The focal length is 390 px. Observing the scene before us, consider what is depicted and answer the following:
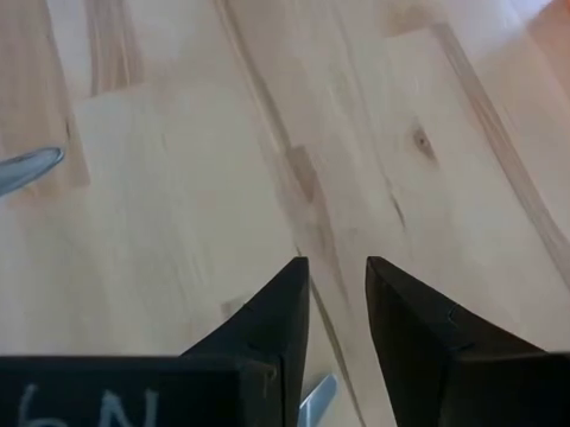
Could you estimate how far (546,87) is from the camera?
21.3 centimetres

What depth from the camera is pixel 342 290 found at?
189 mm

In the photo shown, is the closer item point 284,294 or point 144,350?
point 284,294

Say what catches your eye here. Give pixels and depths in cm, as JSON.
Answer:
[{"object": "blue-handled knife", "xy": [314, 401], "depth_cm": 17.6}]

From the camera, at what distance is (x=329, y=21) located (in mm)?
225

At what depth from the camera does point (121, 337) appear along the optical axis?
18.5cm

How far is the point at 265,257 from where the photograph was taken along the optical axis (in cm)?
19.3

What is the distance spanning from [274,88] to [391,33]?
0.255 feet

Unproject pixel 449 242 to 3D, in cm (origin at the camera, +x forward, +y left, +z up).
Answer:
(19.3, -8.5, -1.5)

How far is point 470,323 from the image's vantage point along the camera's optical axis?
68 mm

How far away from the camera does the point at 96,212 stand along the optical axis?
199 mm

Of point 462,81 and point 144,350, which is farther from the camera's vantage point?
point 462,81

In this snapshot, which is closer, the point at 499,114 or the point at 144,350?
the point at 144,350

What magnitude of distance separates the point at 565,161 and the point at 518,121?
34mm

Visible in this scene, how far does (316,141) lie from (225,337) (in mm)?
157

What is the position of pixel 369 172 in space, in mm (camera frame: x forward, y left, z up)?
(203, -45, 22)

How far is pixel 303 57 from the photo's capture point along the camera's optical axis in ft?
0.719

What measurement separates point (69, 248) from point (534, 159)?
0.814 feet
